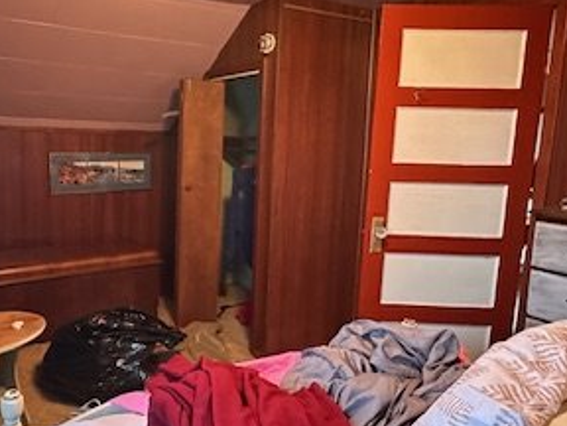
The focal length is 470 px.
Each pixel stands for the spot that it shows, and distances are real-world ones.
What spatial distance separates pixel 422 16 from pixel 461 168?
753 mm

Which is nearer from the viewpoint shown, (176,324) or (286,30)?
(286,30)

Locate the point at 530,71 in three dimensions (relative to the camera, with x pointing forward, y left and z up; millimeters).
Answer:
(2481, -1126, 670)

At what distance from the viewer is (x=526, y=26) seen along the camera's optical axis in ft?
8.05

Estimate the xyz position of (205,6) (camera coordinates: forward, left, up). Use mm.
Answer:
(2789, 499, 1245)

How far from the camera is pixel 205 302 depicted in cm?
334

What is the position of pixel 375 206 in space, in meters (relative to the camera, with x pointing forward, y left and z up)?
(2.48, -0.42, 0.04)

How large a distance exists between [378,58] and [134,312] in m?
1.88

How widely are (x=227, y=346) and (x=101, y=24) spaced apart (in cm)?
214

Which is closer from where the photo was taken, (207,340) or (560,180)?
(560,180)

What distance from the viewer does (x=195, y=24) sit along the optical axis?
2.87m

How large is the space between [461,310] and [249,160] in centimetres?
189

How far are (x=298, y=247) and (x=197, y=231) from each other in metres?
0.74

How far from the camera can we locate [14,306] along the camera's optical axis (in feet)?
8.52

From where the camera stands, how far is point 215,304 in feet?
11.1

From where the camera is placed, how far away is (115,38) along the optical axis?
270 centimetres

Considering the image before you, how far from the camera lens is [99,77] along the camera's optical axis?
2.88 metres

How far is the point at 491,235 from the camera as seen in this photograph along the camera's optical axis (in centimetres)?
258

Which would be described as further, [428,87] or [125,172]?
[125,172]

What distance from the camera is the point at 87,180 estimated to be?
3.25 metres

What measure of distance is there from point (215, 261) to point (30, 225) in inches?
53.0
